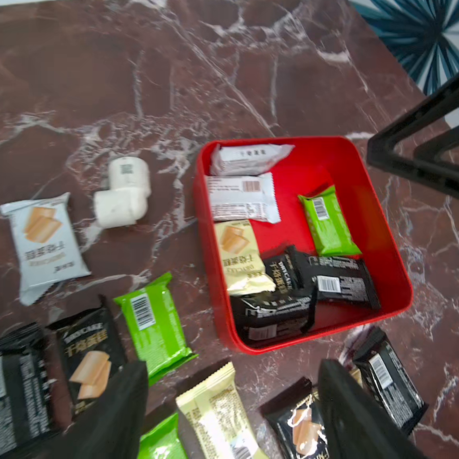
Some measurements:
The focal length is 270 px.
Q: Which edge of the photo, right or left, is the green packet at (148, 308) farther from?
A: right
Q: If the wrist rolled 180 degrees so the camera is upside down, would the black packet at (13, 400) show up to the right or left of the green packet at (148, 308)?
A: right
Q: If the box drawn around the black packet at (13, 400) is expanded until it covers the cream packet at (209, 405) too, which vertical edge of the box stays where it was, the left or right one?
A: left
